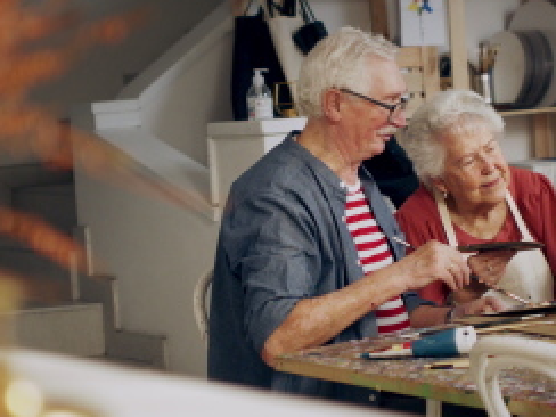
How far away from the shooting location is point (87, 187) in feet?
23.0

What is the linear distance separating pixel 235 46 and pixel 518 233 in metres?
3.10

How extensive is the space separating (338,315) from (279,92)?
369 centimetres

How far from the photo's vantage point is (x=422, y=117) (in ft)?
12.9

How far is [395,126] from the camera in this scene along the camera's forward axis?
3.57 m

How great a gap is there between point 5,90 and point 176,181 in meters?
5.67

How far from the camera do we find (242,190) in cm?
339

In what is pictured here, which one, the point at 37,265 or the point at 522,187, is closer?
the point at 522,187

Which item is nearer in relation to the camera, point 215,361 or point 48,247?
point 48,247

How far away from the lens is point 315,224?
336cm

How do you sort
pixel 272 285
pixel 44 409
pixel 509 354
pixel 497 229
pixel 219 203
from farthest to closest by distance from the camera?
pixel 219 203 > pixel 497 229 > pixel 272 285 > pixel 509 354 > pixel 44 409

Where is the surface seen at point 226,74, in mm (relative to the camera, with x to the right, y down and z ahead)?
(-230, -604, 7259)

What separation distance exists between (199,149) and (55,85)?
1.80 m

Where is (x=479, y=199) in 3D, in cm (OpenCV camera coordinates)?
(49, -2, 388)

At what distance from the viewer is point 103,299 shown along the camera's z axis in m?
6.94

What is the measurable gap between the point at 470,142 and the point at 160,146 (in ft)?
10.1

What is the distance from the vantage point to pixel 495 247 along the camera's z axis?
3370 mm

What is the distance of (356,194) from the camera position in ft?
11.7

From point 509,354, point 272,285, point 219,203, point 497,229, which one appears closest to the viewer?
point 509,354

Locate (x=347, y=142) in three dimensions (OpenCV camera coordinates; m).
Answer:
(0.15, -0.14, 3.51)

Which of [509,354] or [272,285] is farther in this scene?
[272,285]

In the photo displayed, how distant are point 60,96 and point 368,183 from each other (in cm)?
531

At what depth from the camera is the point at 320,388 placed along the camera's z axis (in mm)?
3232
